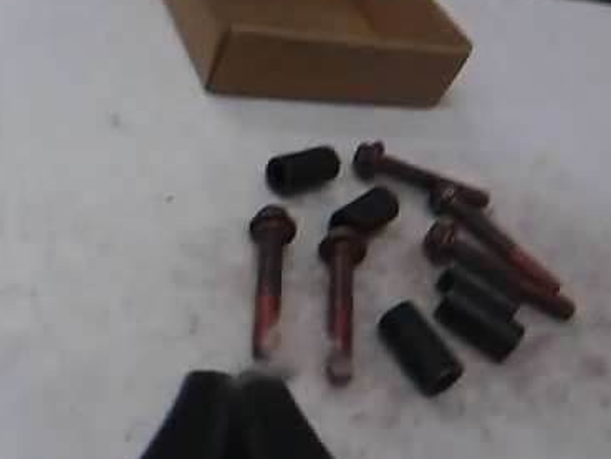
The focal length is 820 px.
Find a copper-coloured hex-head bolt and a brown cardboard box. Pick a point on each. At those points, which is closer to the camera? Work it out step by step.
Copper-coloured hex-head bolt: at (444, 201), depth ≈ 42.5 cm
Brown cardboard box: at (290, 2), depth ≈ 55.5 cm
Depths: 42.5 < 55.5
Closer to the camera: copper-coloured hex-head bolt
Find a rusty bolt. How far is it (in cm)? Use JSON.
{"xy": [272, 227], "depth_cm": 35.8}
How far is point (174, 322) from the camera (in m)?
0.324
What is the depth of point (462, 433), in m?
0.326
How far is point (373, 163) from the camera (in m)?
0.431
